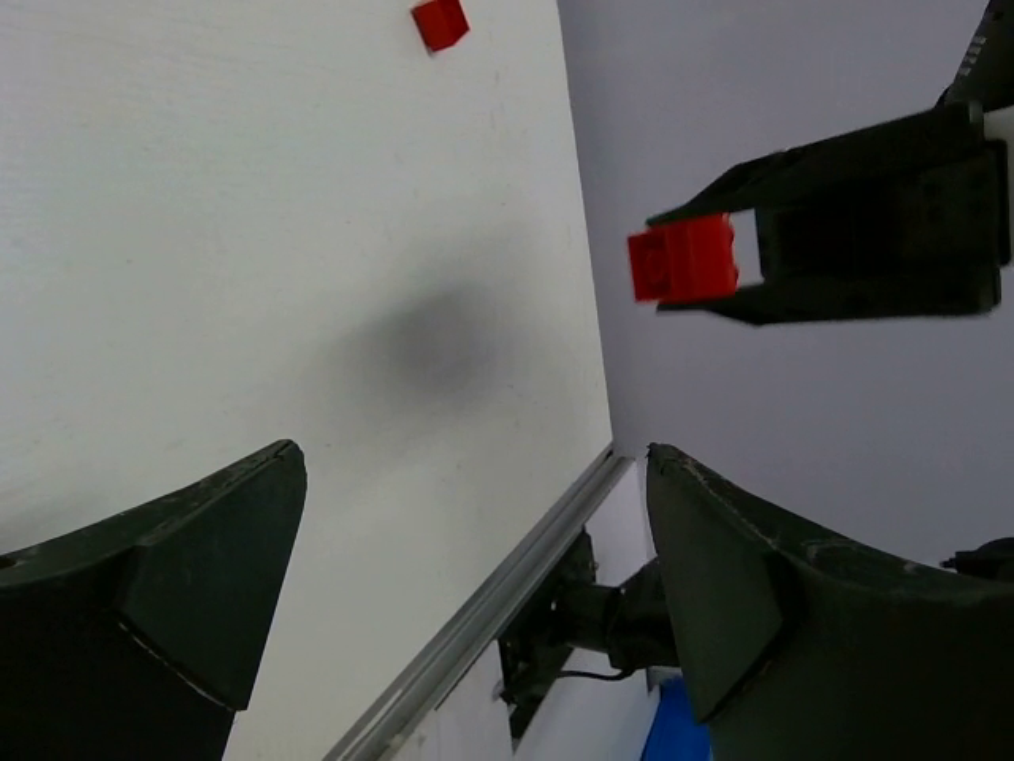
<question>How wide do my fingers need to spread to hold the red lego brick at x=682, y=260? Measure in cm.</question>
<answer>4.6 centimeters, roughly.</answer>
